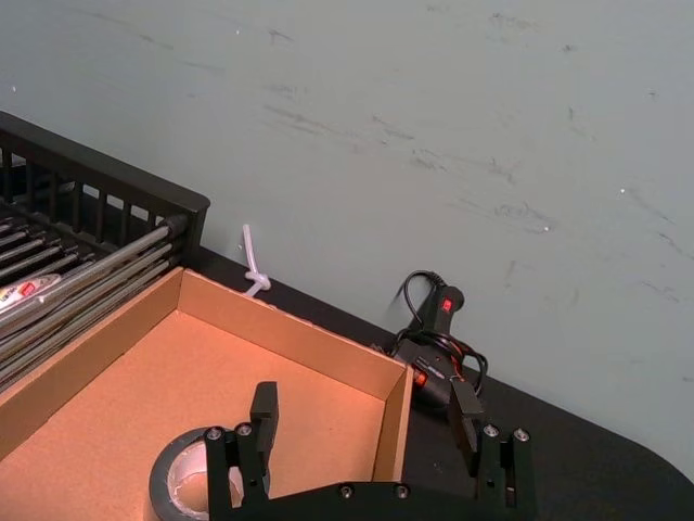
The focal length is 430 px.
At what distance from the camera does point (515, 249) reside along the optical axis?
14.80 inches

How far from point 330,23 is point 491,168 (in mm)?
177

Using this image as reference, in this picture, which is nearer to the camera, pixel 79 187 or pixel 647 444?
pixel 79 187

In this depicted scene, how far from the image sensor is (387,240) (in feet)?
1.311

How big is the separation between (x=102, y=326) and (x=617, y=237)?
389 millimetres

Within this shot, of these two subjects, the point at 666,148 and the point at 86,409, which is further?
the point at 666,148

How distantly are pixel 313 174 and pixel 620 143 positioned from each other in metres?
0.251

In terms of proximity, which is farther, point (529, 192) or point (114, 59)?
point (114, 59)

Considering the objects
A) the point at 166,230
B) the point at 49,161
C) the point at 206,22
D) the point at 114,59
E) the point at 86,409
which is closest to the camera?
the point at 86,409

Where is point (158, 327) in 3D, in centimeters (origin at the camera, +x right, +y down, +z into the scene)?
(-14.6, 4.6, 32.7)

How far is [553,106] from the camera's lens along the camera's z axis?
1.074 ft

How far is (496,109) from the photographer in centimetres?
33.7

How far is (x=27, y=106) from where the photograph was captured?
448 millimetres

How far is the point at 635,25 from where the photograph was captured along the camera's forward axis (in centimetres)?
29.7

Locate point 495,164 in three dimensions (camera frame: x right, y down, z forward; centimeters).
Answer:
(12.0, -8.5, 35.3)

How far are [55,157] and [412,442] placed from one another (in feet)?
1.137

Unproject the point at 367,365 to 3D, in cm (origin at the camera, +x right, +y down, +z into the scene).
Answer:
(1.3, 7.6, 32.9)

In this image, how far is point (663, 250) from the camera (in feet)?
1.142

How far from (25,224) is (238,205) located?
0.586 ft

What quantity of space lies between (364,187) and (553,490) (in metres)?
0.285

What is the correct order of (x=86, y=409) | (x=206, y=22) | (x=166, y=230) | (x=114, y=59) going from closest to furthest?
1. (x=86, y=409)
2. (x=166, y=230)
3. (x=206, y=22)
4. (x=114, y=59)

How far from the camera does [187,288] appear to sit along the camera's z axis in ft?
1.110

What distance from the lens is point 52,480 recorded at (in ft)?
0.696
